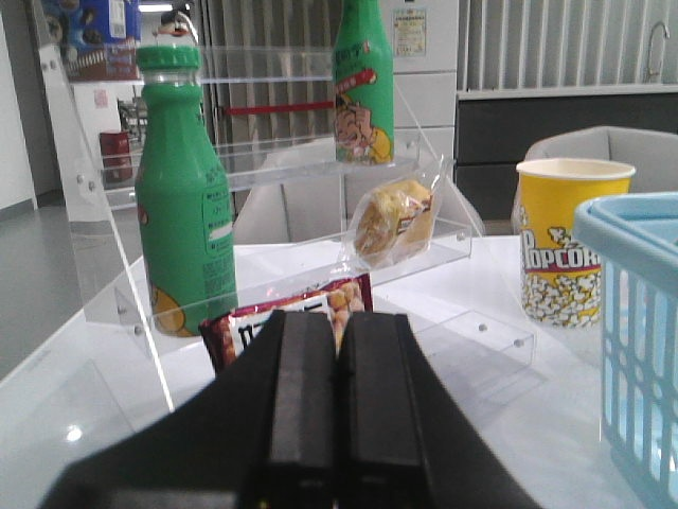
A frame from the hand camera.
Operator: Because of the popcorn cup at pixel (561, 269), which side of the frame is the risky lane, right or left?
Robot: right
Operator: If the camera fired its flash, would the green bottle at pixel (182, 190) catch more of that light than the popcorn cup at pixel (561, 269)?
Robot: yes
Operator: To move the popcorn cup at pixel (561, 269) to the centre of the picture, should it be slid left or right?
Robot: left
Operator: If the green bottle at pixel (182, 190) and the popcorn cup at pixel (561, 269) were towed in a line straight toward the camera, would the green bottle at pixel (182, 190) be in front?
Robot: yes
